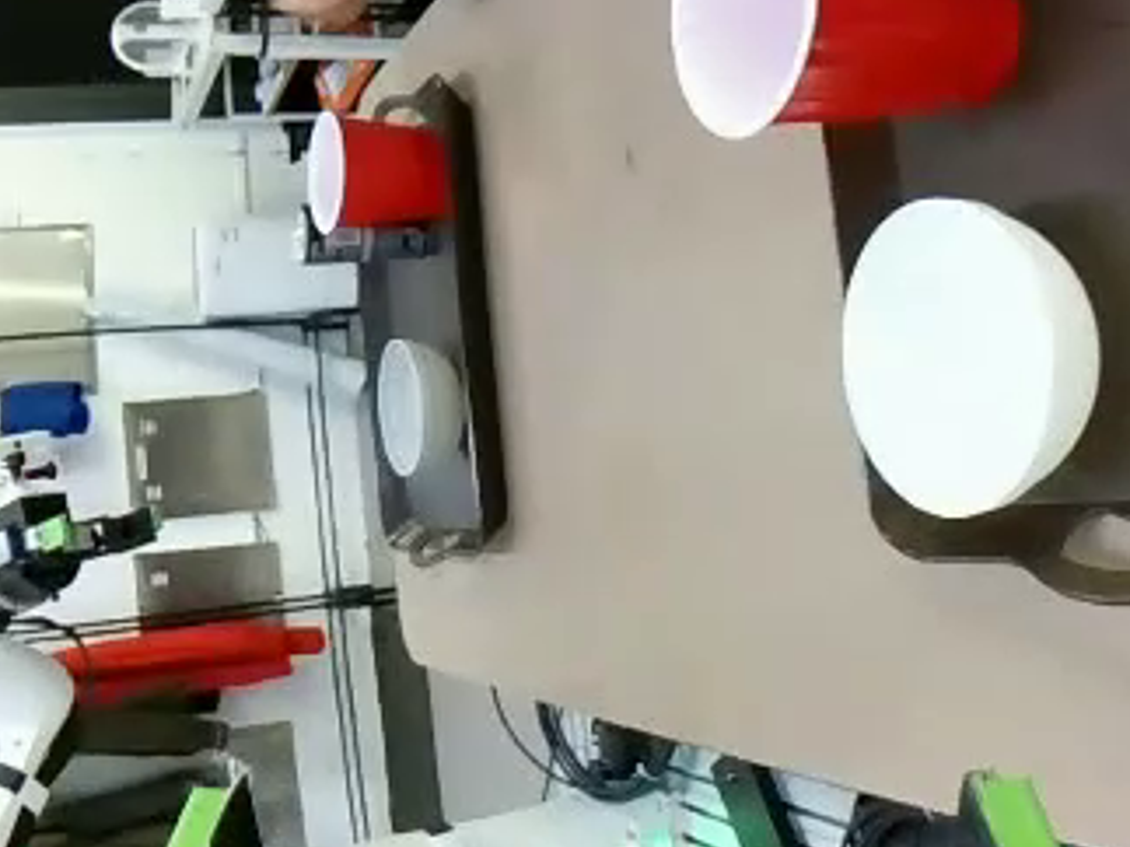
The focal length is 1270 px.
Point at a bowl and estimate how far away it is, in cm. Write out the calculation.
Position in the image: (970, 334)
Endpoints: (970, 204), (970, 516)
Apparent span = 516 - 204 = 312 px
Actual span ≈ 10.8 cm
Depth = focal length · actual span / apparent span = 1270 · 10.8 / 312 = 44.0 cm
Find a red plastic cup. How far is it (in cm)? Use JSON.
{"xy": [823, 5], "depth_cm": 39.0}
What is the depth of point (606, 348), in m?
0.80
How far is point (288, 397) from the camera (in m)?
4.48
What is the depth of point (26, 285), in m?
4.30
